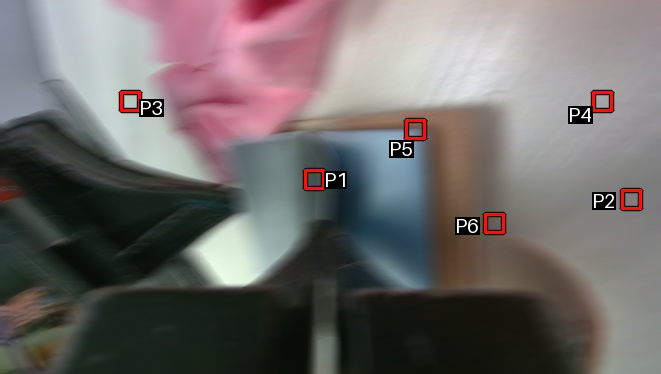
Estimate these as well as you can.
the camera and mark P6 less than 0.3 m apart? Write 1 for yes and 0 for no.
1
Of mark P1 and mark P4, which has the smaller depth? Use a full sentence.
For mark P1 versus mark P4, closer to the camera is mark P4.
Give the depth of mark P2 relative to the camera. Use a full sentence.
The distance from the camera to mark P2 is 0.092 m.
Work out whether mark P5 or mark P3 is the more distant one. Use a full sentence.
Depth comparison of mark P5 and mark P3: the farther is mark P3.
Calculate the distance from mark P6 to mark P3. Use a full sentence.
Mark P6 and mark P3 are 0.354 m apart.
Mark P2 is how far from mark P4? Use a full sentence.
The real-world distance between mark P4 and mark P2 is approximately 0.028 m.
